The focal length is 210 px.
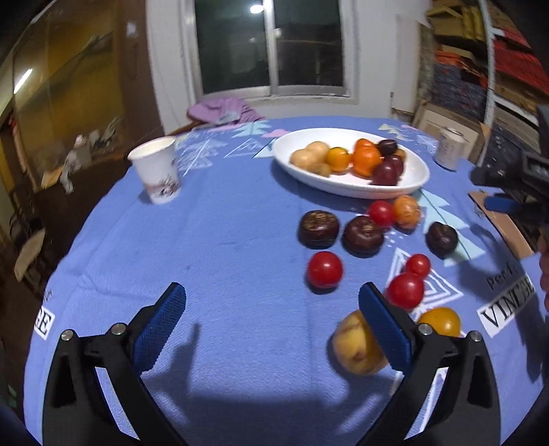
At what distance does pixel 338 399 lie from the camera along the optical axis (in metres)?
0.10

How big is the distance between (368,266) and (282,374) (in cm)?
12.0

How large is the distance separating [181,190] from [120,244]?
0.424 ft

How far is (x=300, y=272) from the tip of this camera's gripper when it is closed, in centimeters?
5.6

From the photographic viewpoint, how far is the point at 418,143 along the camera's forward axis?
439 mm

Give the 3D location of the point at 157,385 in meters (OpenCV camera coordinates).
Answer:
(-0.081, 0.113, 0.102)

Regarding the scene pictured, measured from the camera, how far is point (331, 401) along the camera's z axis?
3.75 inches

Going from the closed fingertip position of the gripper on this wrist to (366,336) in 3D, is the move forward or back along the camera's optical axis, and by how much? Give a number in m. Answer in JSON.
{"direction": "back", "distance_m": 0.037}

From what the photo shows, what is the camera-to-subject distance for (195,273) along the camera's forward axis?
0.18m

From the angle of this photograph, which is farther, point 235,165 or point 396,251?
point 235,165

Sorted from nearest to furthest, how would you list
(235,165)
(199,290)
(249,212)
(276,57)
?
(199,290), (249,212), (235,165), (276,57)

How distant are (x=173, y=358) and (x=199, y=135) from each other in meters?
0.56

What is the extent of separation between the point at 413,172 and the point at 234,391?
0.37 meters

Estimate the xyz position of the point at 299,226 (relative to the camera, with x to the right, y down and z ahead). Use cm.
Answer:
(2.7, 0.1, 20.6)

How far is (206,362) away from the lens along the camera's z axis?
120mm

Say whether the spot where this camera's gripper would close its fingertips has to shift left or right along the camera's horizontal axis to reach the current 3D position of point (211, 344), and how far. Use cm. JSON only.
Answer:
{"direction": "left", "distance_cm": 4.3}

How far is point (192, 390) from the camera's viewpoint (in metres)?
0.10

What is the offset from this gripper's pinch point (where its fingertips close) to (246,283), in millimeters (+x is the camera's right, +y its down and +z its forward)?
(-21, 14, 44)

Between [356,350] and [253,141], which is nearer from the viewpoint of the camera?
[356,350]

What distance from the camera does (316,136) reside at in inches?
15.37

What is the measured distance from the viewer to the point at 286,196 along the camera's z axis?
270mm

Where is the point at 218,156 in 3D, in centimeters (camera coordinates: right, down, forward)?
(-10.6, -14.0, 39.9)

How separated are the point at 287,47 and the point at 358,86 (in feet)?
1.86

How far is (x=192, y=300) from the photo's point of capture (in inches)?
6.36

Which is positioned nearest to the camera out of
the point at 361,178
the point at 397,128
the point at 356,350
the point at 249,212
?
the point at 356,350

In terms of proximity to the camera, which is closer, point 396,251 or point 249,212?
point 396,251

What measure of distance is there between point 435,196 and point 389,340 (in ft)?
0.99
